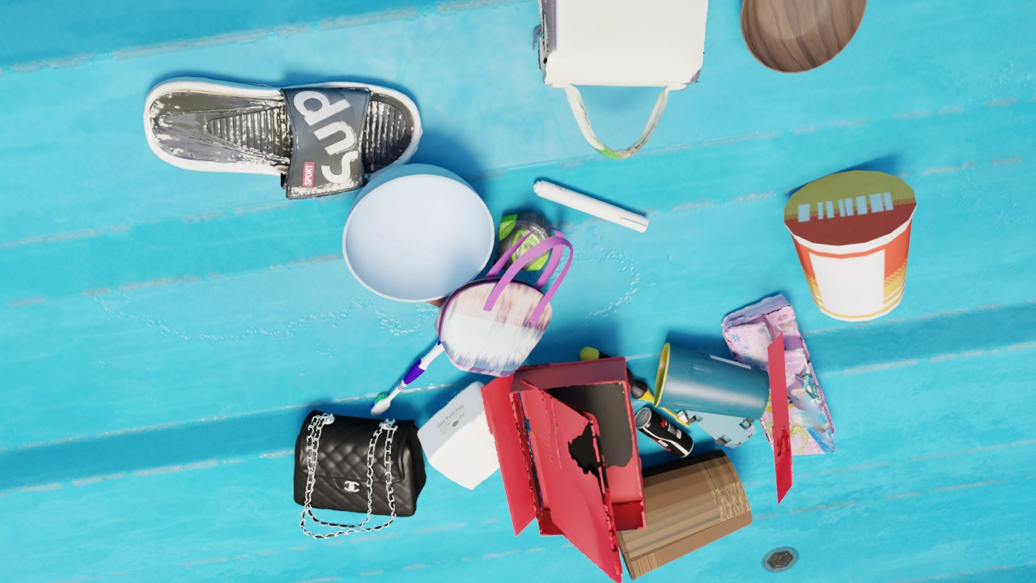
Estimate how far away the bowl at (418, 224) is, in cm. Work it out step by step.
Edges: (342, 235), (494, 235)
True size across the view ≈ 15.5 cm
Size in the image = 494 - 342 = 152 px
Focal length ≈ 740 px
Distance = focal length * true size / size in the image = 740 * 15.5 / 152 = 75.5 cm
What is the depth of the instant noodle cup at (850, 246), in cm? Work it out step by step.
Edges: (850, 170), (850, 321)
True size across the view ≈ 16.2 cm
Size in the image = 321 - 170 = 151 px
Distance = focal length * true size / size in the image = 740 * 16.2 / 151 = 79.4 cm
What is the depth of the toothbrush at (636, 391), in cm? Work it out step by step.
Edges: (582, 348), (688, 425)
True size across the view ≈ 16.3 cm
Size in the image = sqrt((688 - 582)^2 + (425 - 348)^2) = 131 px
Distance = focal length * true size / size in the image = 740 * 16.3 / 131 = 92.1 cm
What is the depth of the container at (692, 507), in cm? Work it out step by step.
Edges: (617, 536), (739, 477)
True size across the view ≈ 17.5 cm
Size in the image = sqrt((739 - 617)^2 + (536 - 477)^2) = 136 px
Distance = focal length * true size / size in the image = 740 * 17.5 / 136 = 95.2 cm
